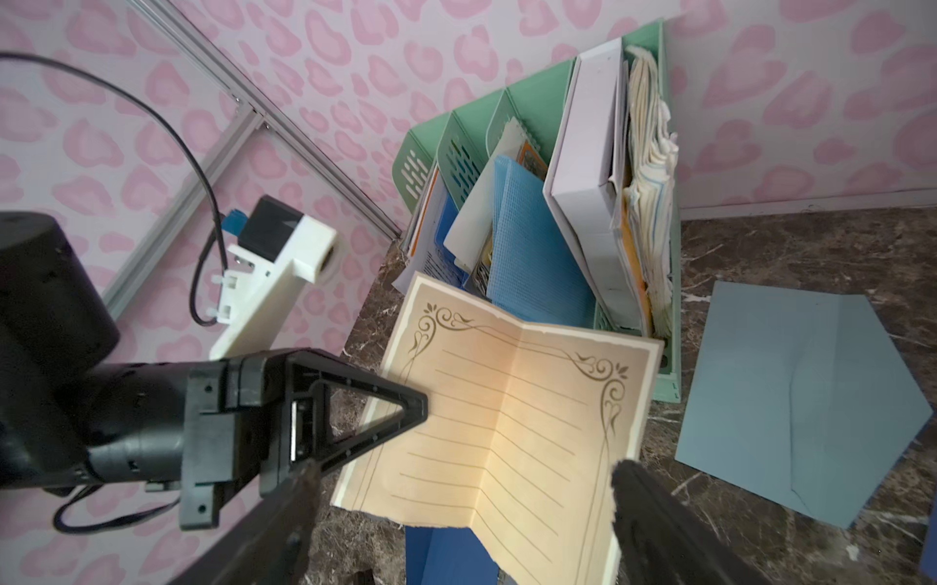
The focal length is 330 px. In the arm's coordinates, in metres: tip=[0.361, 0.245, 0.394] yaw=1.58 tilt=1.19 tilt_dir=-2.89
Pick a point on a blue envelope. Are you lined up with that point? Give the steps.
Blue envelope: pixel (808, 409)
Spot straight below the gripper: (568, 515)
Error right in the image ≈ 0.181 m
Error up in the image ≈ 0.099 m
Image right, in the arm's axes = (cos(yaw), sin(yaw)) = (cos(1.58), sin(1.58)) = (-0.009, 1.000)
Image up, in the arm's axes = (-sin(yaw), cos(yaw)) = (-1.000, -0.009)
Move = error right × image right + error up × image up = 0.181 × (-0.009, 1.000) + 0.099 × (-1.000, -0.009) = (-0.101, 0.180) m
Target = tip + move = (0.361, 0.245) + (-0.101, 0.180) = (0.260, 0.425) m
Distance to move = √((-0.101)² + 0.180²) = 0.206 m
Lined up (within 0.02 m)? 0.206 ≥ 0.02, so no
